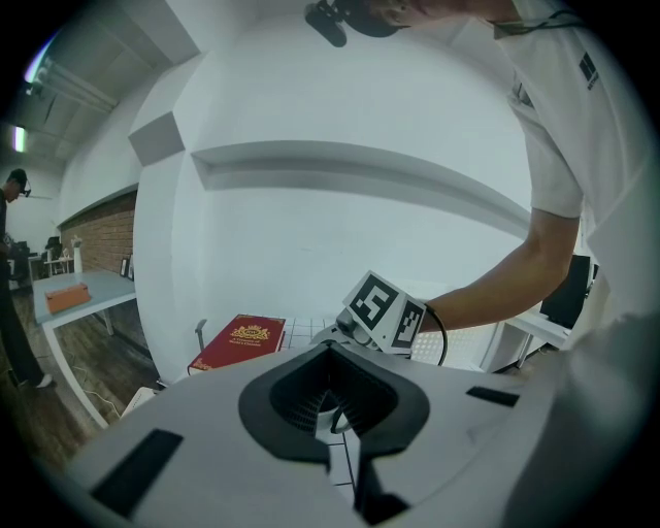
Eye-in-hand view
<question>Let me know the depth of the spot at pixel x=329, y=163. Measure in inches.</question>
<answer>about 27.5 in</answer>
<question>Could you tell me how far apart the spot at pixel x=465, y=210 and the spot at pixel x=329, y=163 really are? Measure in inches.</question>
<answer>about 33.5 in</answer>
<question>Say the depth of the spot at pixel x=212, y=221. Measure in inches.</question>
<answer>about 27.7 in</answer>
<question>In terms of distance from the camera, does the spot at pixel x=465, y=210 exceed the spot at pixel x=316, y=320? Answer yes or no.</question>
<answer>yes</answer>
